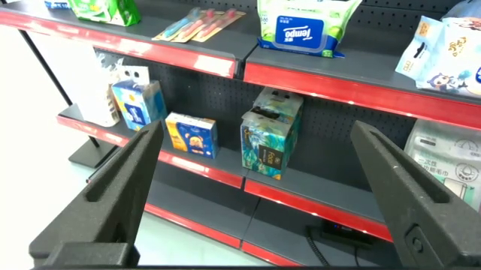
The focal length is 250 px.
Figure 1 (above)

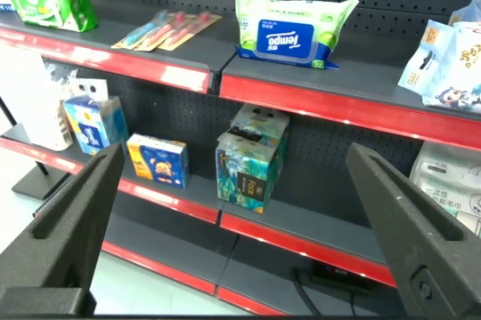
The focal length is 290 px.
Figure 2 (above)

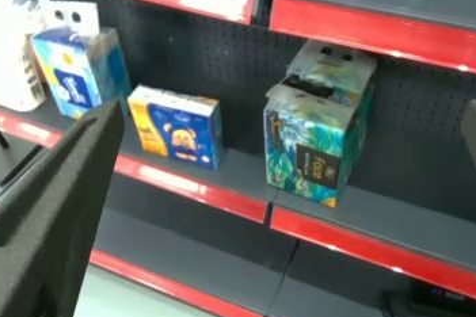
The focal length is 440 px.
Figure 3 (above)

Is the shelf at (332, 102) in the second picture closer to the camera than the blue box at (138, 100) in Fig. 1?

yes

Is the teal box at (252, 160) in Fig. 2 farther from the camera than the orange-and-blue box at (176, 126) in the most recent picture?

no

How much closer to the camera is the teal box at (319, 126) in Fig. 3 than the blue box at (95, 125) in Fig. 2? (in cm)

14.1

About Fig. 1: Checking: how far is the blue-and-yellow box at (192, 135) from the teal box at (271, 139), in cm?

25.0

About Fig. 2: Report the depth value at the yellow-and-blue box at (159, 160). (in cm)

75.6

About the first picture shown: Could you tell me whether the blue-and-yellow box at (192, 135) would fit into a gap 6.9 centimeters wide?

no

